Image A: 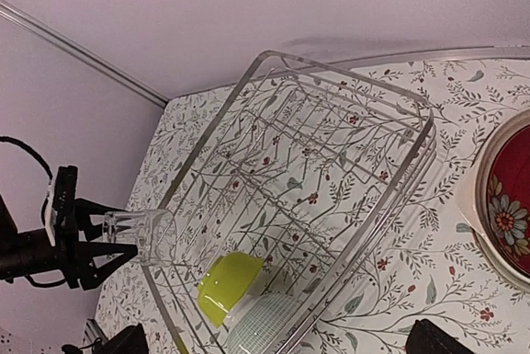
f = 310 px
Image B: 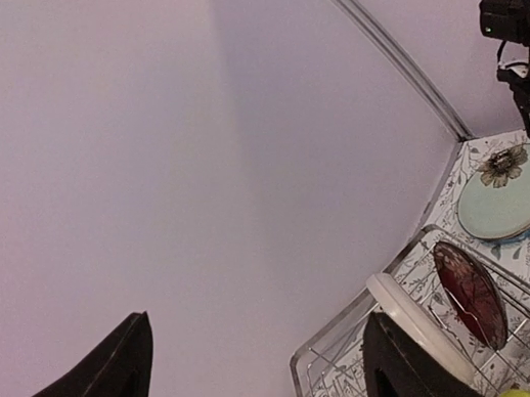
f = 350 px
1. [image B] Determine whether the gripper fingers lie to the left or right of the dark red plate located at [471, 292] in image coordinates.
left
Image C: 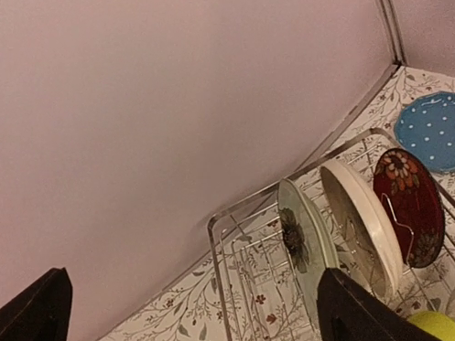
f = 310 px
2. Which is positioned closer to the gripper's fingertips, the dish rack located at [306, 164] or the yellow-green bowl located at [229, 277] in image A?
the yellow-green bowl
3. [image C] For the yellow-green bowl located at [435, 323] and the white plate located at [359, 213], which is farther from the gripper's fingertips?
the yellow-green bowl
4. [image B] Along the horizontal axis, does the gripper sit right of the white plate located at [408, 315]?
no
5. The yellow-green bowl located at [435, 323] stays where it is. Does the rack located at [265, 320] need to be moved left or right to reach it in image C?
right
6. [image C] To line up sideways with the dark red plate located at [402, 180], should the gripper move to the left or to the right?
right
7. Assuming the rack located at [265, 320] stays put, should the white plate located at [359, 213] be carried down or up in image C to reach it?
down
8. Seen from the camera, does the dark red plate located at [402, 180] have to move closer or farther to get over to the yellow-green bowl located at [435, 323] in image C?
closer
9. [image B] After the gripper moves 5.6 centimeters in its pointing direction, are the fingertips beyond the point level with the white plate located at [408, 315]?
no
